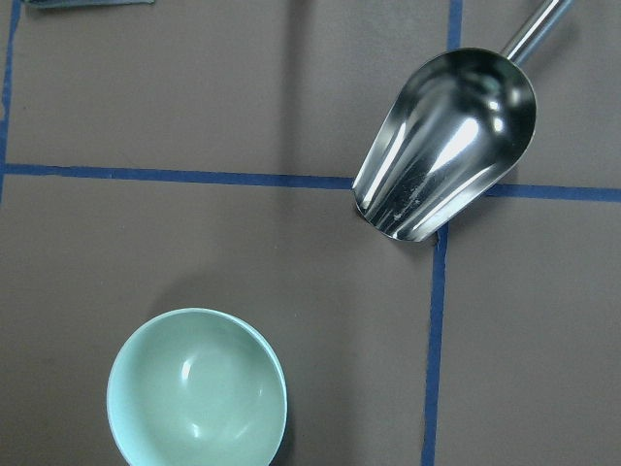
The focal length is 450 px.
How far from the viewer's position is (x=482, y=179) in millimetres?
324

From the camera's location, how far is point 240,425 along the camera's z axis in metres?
0.37

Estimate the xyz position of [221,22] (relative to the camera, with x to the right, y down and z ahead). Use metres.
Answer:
(-0.078, -0.182, 0.391)

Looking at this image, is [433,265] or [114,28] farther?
[114,28]

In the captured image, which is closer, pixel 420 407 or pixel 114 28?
pixel 420 407

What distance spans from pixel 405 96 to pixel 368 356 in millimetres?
204

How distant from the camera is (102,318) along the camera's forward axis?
397mm

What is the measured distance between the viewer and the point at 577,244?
34.1 cm

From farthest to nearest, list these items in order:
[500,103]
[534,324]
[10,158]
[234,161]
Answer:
1. [10,158]
2. [234,161]
3. [534,324]
4. [500,103]

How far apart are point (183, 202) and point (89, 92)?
0.14 metres

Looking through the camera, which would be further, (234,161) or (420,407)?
(234,161)

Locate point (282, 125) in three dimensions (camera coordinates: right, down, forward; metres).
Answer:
(-0.024, -0.089, 0.379)

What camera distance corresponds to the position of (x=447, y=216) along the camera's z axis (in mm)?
332

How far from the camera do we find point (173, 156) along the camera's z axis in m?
0.39

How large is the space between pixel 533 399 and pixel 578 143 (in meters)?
0.20

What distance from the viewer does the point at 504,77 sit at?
0.31 metres

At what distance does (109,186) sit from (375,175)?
0.24 m

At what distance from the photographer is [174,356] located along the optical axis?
1.231 feet

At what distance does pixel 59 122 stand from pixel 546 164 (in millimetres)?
419

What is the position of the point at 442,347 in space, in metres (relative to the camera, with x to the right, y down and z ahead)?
(0.103, 0.091, 0.352)

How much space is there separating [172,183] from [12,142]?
0.16 metres

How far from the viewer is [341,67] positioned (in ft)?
1.22

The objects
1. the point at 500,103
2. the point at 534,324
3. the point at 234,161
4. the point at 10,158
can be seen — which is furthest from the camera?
the point at 10,158
